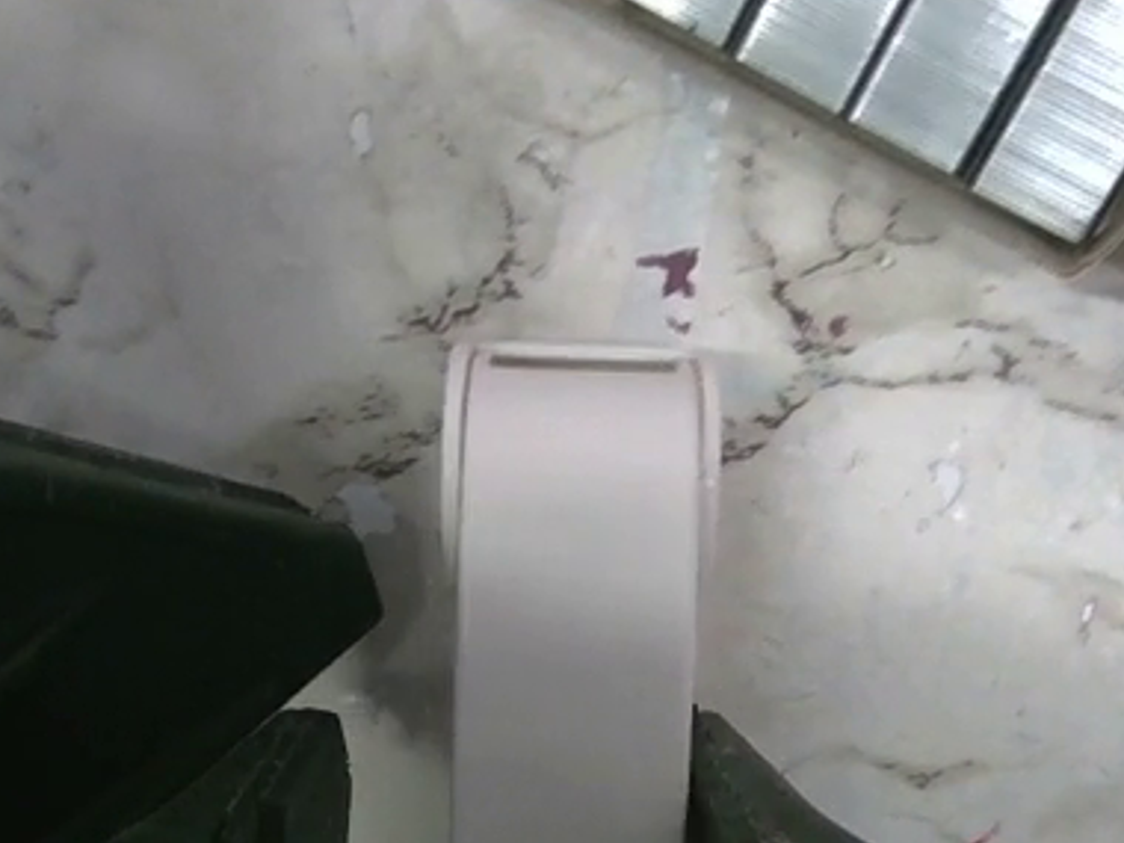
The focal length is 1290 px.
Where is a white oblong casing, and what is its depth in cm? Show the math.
Position in the image: (584, 421)
Opposite edges: (455, 688), (695, 697)
Size in pixels = sqrt((695 - 455)^2 + (697 - 688)^2) = 240 px
Real size ≈ 2.2 cm
Depth = focal length * real size / size in pixels = 1290 * 2.2 / 240 = 11.8 cm
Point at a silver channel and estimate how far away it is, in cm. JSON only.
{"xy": [1063, 170], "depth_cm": 12.6}
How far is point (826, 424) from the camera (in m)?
0.144
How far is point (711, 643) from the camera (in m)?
0.154
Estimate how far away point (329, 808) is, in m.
0.141
